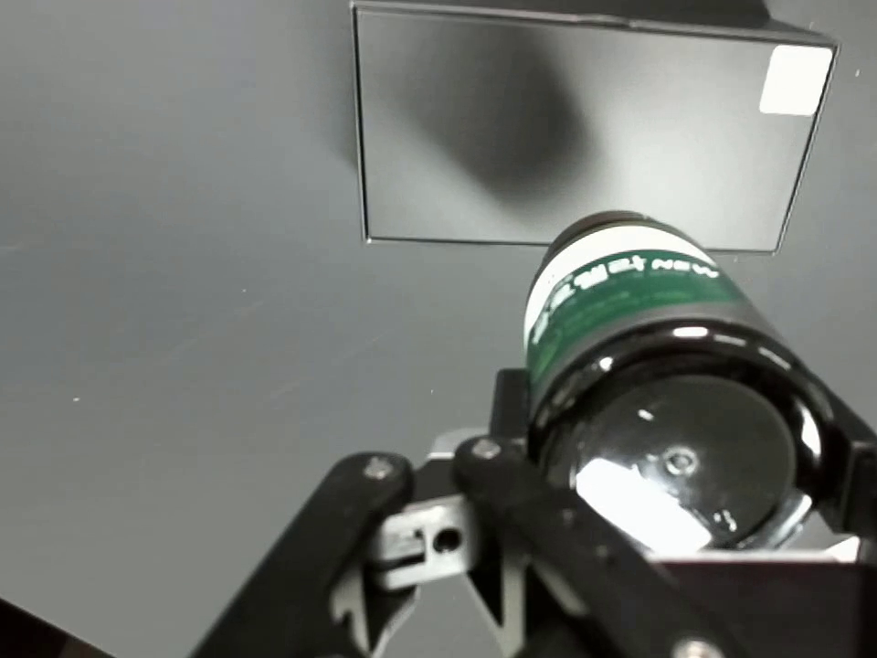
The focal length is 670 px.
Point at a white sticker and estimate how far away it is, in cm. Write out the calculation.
Pixel: (797, 80)
Edges: (765, 73), (823, 87)
Span in the image = √((823 - 765)² + (87 - 73)²) = 60 px
Actual span ≈ 2.7 cm
Distance from the camera = focal length · actual span / span in the image = 670 · 2.7 / 60 = 30.2 cm
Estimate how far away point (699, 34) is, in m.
0.27
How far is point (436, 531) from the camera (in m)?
0.11
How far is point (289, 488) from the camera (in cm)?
47.9
